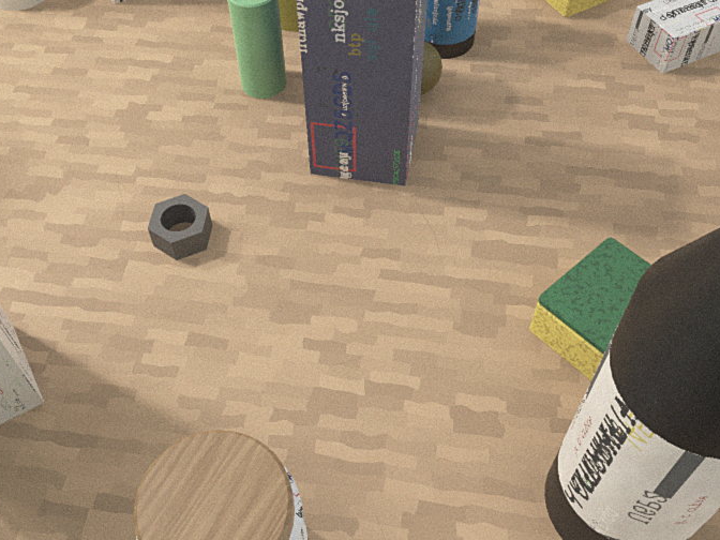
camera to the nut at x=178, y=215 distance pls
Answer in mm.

About 574 mm from the camera.

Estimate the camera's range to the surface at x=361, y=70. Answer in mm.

Somewhere near 517 mm.

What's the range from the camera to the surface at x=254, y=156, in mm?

618 mm from the camera.

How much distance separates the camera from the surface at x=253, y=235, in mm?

It's 574 mm away.

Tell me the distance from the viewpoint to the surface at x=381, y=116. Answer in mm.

About 546 mm.

